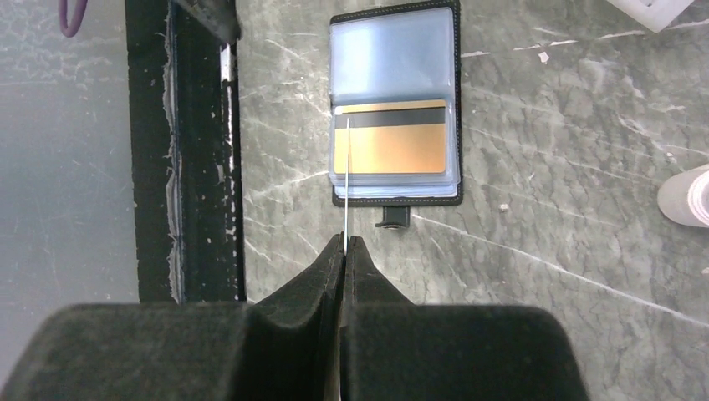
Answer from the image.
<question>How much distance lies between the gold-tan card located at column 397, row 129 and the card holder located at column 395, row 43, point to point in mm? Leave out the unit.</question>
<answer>65</answer>
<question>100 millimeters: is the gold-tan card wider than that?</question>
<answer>No</answer>
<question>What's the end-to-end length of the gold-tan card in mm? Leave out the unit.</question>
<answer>86</answer>
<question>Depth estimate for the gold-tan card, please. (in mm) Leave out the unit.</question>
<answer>274</answer>
